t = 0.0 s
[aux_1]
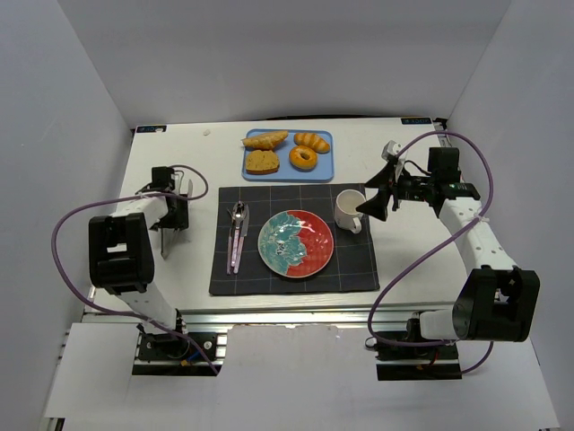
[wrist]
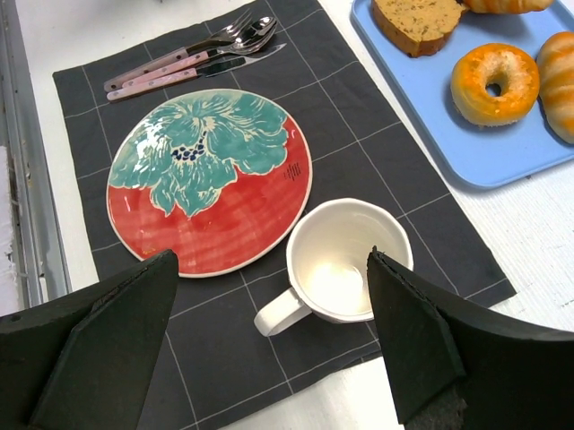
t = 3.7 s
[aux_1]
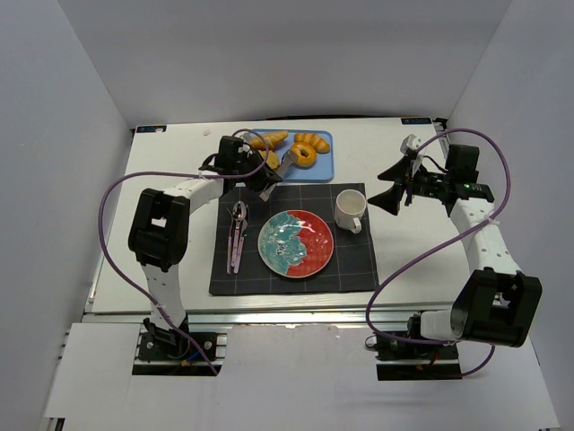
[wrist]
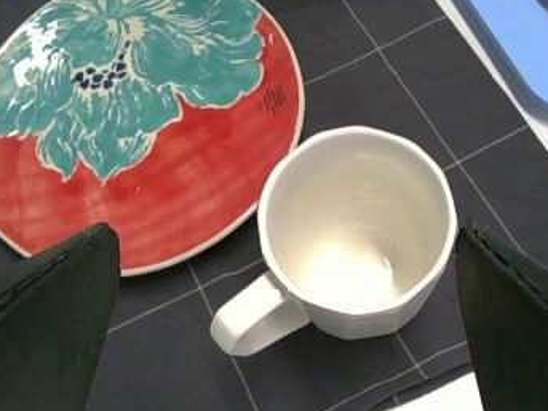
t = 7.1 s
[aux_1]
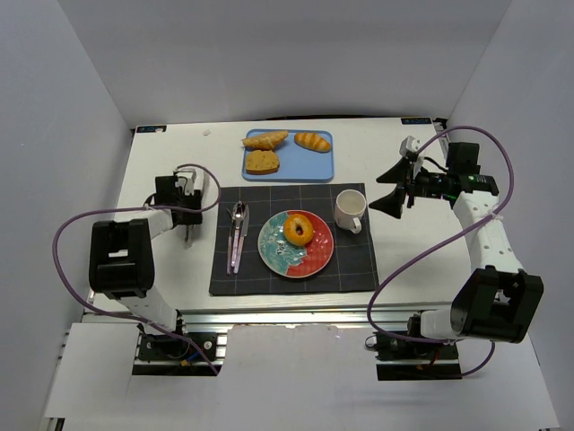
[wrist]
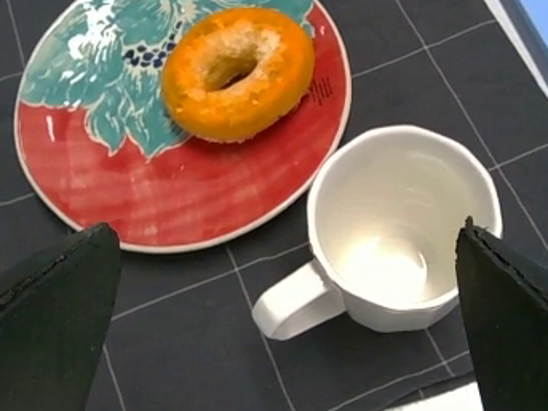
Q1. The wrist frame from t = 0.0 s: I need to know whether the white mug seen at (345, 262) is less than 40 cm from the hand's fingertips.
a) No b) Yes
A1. b

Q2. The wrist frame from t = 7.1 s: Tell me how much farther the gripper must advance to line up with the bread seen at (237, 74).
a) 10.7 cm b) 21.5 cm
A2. b

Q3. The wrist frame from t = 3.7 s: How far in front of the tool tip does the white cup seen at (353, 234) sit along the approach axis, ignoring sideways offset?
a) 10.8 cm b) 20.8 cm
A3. a

